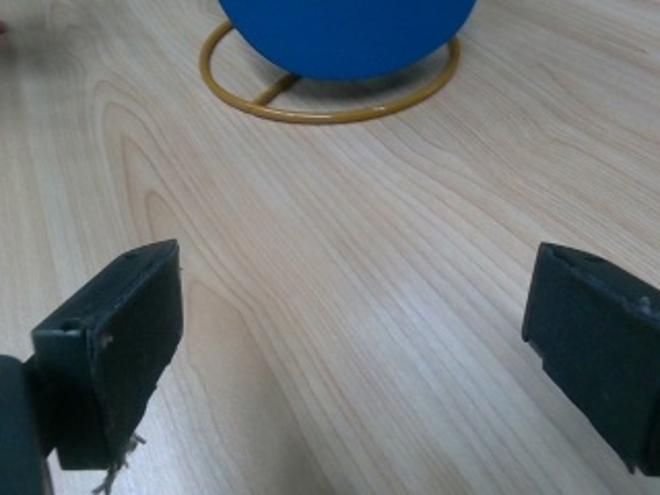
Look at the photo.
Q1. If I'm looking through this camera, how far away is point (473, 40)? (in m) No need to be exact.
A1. 0.28

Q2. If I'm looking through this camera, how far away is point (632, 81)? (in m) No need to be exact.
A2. 0.25

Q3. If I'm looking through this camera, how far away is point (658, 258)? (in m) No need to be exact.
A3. 0.17

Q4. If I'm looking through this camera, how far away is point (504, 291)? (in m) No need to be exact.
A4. 0.16

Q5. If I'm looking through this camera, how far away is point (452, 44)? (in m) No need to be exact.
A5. 0.27

